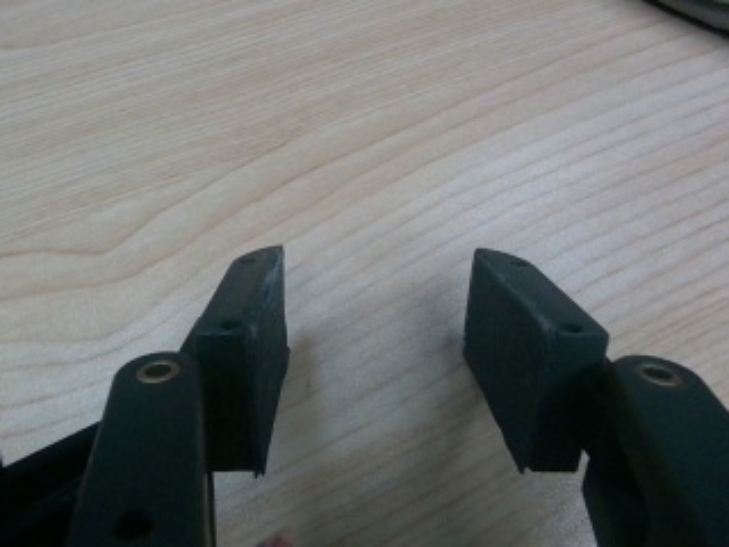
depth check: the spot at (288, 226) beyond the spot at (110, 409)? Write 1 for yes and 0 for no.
1
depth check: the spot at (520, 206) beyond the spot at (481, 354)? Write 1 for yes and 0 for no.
1
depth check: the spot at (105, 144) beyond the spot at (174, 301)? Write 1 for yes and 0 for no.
1
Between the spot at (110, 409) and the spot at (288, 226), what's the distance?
3.0 inches
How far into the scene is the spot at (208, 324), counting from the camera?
2.8 inches
